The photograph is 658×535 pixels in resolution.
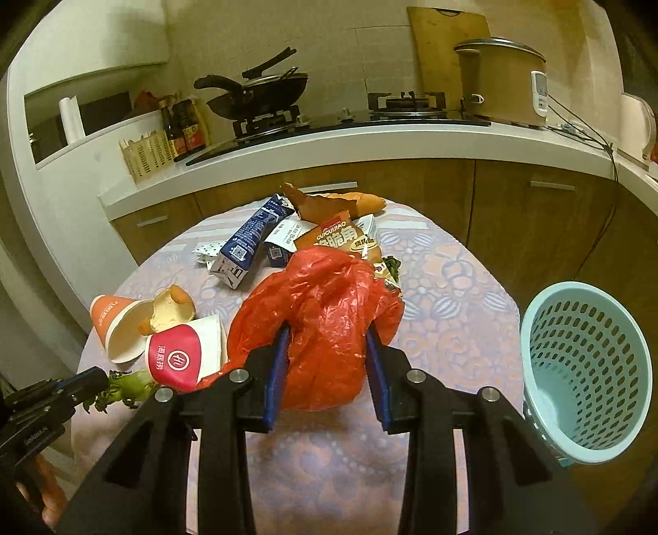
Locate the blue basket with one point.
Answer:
[586,371]

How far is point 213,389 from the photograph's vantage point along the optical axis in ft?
0.22

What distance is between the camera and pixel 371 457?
5.30 inches

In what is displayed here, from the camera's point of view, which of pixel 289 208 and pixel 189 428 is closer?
pixel 189 428

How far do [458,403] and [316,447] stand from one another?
4.98 inches

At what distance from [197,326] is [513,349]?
0.29 metres

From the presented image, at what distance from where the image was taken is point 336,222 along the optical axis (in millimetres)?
258

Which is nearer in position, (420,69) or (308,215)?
(308,215)

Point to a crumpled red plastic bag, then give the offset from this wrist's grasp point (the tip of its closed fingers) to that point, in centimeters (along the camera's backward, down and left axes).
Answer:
(325, 329), offset (2.7, -1.1, 0.2)

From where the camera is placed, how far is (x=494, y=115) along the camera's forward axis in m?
0.44

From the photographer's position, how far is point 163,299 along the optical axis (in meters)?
0.26

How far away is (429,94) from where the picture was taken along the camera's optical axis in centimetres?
54.9

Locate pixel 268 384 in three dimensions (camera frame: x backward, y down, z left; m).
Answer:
(-0.074, 0.038, 0.019)

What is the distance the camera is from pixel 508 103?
395 mm

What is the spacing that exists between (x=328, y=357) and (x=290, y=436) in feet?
0.35

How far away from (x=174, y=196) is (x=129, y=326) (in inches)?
15.11

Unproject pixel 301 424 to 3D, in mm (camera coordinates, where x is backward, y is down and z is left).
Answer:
(-162, 116, 20)

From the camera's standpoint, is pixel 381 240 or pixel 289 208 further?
pixel 289 208

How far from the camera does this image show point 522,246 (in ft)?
1.51
